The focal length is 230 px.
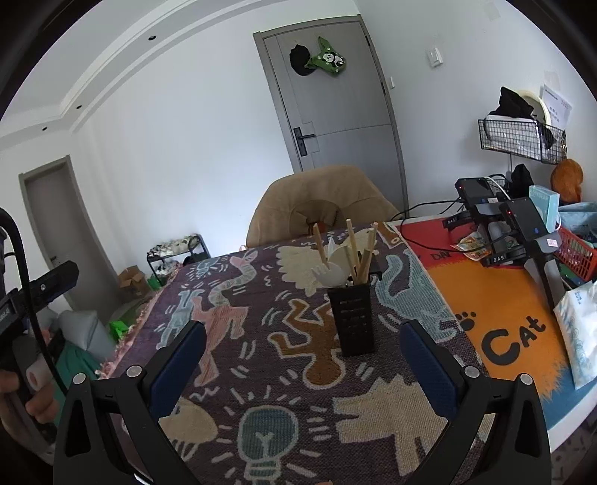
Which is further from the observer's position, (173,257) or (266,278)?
(173,257)

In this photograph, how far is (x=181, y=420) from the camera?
23.9 cm

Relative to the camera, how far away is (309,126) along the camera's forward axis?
1546 millimetres

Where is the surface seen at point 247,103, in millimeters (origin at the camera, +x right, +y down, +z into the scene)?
(-423, -1192, 1459)

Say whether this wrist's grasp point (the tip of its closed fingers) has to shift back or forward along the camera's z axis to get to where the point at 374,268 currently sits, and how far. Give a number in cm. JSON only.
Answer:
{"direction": "forward", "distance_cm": 11.7}

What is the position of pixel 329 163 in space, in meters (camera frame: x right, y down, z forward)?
(0.215, -0.726, 1.688)

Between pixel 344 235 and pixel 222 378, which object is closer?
pixel 222 378

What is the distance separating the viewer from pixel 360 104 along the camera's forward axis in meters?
1.431

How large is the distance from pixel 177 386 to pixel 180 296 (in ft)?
1.850

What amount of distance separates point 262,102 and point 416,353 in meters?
1.873

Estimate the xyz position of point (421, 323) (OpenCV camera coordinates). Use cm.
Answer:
(17.6, 9.8, 29.8)

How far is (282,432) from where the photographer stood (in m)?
0.213

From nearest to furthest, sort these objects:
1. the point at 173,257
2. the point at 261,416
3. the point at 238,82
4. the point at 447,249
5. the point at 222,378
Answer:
the point at 261,416, the point at 222,378, the point at 447,249, the point at 238,82, the point at 173,257

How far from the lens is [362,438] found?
185 millimetres

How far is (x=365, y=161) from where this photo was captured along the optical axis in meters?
1.662

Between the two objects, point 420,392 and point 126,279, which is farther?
point 126,279

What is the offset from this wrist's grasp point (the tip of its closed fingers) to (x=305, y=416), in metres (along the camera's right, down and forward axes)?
(0.002, 0.156, 0.101)

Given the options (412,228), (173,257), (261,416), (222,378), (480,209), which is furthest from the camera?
(173,257)

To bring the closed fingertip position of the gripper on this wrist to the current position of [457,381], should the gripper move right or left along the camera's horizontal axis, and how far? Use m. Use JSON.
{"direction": "right", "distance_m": 0.052}

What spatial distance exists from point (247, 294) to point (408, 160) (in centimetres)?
158.9

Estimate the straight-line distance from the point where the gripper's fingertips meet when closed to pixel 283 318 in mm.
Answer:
282

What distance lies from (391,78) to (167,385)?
1.849 m

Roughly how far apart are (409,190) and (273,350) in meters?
1.731

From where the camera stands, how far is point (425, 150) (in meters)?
1.147

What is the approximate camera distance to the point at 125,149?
1594 millimetres

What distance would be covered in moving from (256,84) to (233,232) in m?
1.307

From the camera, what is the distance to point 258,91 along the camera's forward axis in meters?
1.409
